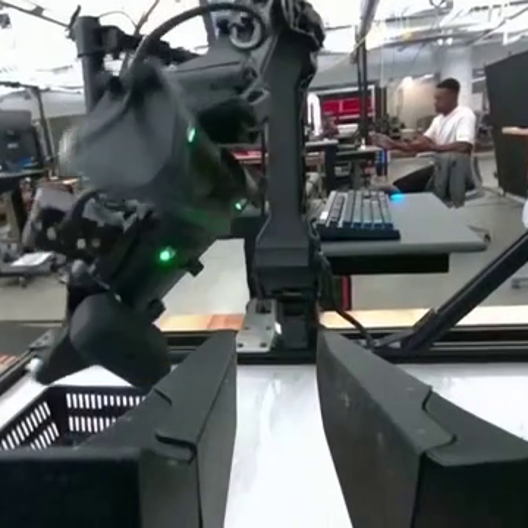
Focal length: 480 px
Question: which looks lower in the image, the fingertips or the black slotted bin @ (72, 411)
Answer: the black slotted bin @ (72, 411)

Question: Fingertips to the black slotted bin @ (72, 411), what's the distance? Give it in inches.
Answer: 16.8 in

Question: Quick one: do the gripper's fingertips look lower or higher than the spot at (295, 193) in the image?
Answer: lower

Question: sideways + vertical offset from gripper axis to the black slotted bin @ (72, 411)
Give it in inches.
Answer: left by 6.9 in / down by 9.6 in

